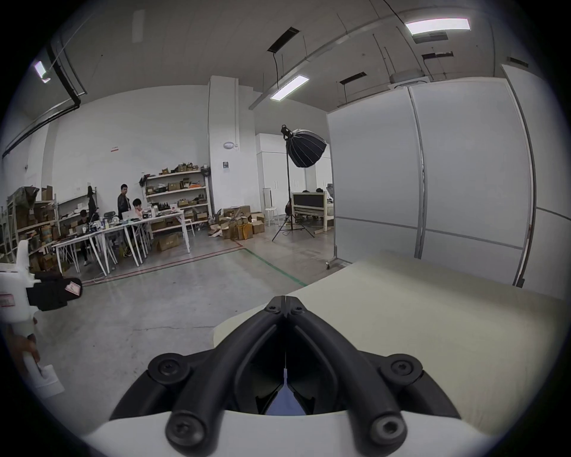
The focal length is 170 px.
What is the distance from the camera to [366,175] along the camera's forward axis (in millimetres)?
1431

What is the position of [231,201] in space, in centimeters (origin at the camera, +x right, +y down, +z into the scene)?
(-171.3, -86.1, 517.3)

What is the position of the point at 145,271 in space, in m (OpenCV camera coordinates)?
(-2.115, 0.641, 1.946)

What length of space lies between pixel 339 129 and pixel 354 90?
6864 millimetres

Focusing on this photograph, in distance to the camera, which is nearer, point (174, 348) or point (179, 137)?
point (174, 348)

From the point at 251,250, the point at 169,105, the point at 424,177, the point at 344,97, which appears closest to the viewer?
the point at 424,177

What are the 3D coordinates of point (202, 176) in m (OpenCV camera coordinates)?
(-2.723, -1.708, 4.971)

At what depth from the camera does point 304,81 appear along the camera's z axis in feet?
9.126

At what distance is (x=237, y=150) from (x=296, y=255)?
4.337m

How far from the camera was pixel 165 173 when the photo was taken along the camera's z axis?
4105mm

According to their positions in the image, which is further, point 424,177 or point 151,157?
point 151,157

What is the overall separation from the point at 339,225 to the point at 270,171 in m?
4.575

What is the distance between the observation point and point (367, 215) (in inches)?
59.72

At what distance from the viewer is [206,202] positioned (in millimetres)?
4974

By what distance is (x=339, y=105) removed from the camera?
6886 millimetres

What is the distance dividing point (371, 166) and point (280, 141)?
5.358m

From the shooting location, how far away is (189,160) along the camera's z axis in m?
4.550

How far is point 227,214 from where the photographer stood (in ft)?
15.569

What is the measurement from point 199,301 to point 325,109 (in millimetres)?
9862

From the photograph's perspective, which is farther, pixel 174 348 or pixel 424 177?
pixel 424 177

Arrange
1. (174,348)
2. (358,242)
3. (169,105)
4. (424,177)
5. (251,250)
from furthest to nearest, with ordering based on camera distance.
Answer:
(169,105) → (251,250) → (358,242) → (424,177) → (174,348)

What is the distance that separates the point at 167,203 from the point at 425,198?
5862mm

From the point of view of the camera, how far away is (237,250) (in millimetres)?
2747
